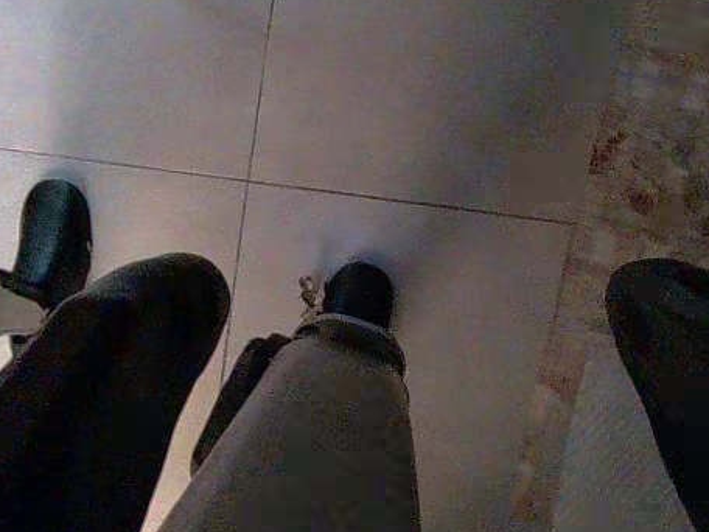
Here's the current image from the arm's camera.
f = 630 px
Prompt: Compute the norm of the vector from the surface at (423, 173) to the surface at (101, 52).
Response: Best guess: 35 centimeters.

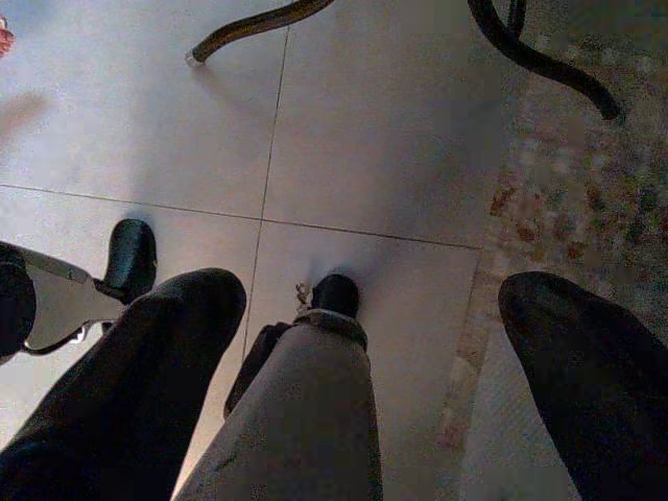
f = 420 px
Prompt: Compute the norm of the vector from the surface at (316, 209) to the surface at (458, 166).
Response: Best guess: 22 centimeters.

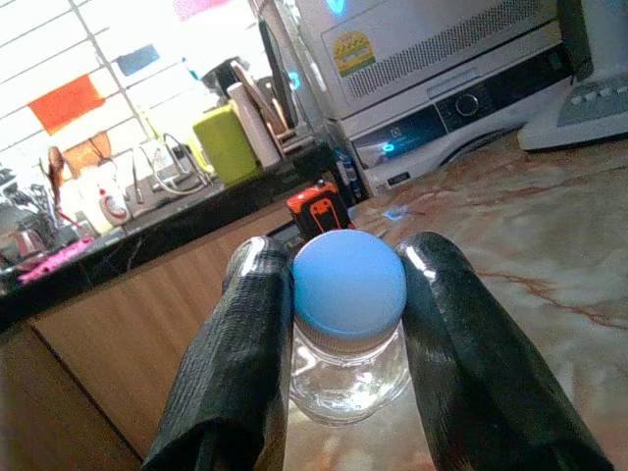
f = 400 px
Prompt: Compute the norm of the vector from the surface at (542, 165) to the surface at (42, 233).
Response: Best guess: 153 centimeters.

